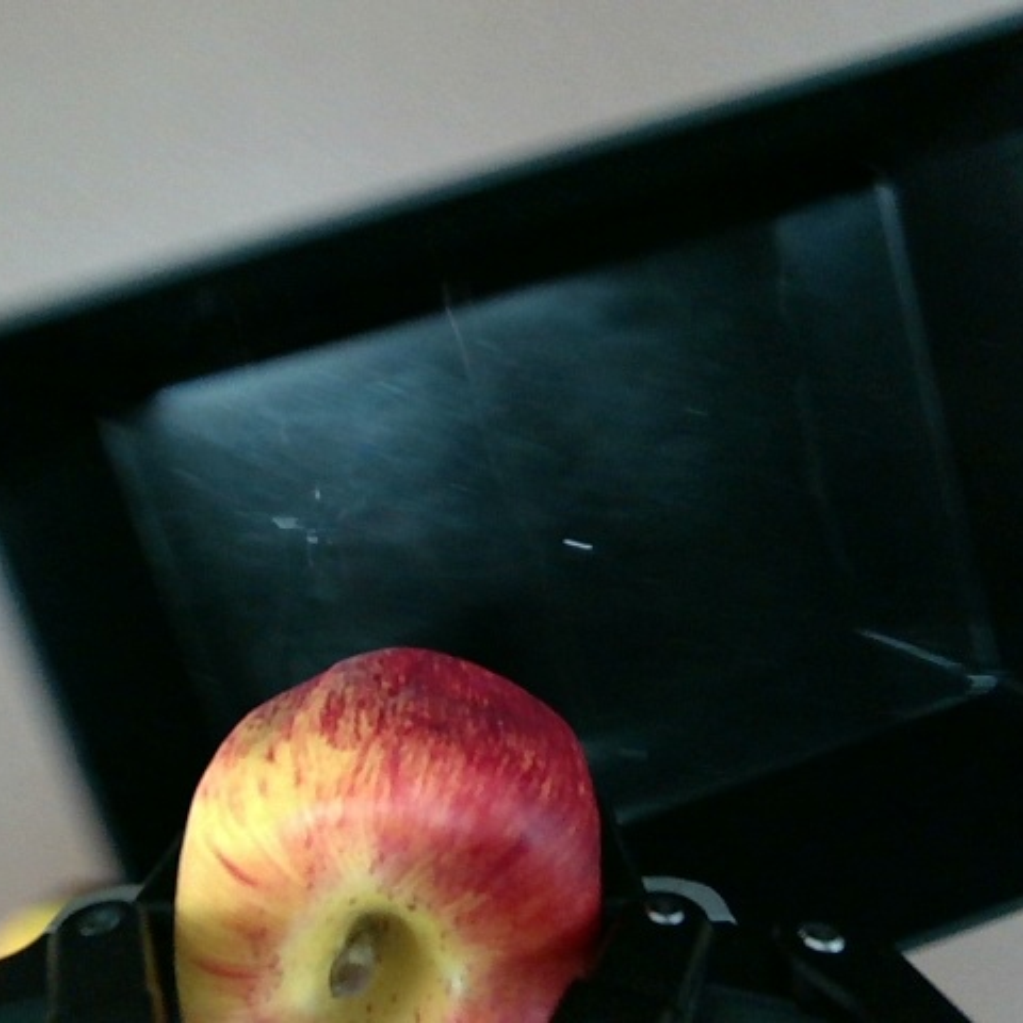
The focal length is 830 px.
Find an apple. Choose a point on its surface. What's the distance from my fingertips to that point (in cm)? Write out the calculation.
Where the fingertips would meet: at (406, 833), depth ~ 16.4 cm
Apple: at (388, 862), depth ~ 11.2 cm
Ahead = object depth - fingertip depth = 11.2 - 16.4 = -5.2 cm
Right of the fingertips ~ 0.1 cm
Down from the fingertips ~ -1.6 cm
Distance = sqrt(ahead**2 + right**2 + down**2) = sqrt((-5.2)**2 + 0.1**2 + (-1.6)**2) = 5.4 cm
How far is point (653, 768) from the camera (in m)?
0.33
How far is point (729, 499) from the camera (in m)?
0.32
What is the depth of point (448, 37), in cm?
29.2
